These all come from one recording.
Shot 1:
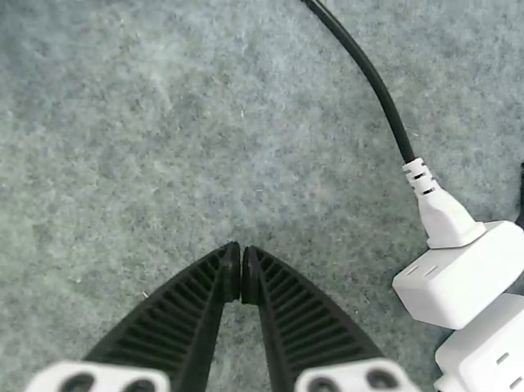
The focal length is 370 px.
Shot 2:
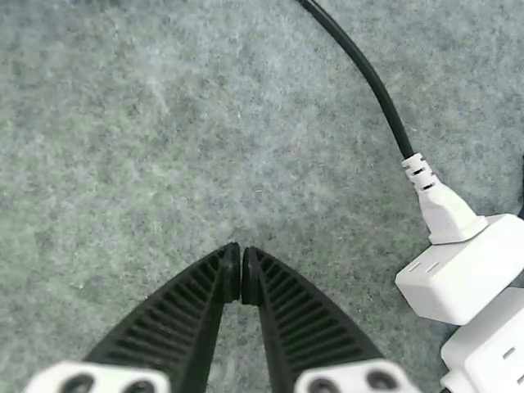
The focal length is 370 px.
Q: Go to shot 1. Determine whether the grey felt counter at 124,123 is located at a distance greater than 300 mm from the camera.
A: no
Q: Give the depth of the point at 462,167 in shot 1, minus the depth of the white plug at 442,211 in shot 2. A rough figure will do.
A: 27 mm
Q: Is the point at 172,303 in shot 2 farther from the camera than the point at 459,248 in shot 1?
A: no
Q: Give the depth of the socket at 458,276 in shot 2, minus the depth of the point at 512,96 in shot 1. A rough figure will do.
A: -48 mm
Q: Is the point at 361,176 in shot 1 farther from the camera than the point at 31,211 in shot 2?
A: yes
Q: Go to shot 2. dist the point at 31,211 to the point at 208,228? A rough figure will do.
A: 64 mm
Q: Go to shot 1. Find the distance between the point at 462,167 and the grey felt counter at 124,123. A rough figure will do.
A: 152 mm
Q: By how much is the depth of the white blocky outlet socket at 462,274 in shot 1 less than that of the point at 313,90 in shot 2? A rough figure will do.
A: 22 mm
